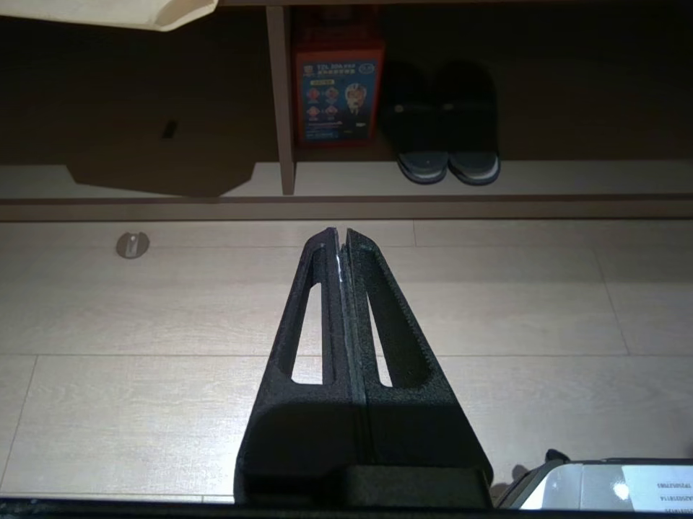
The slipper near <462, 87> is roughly 10.7 cm across.
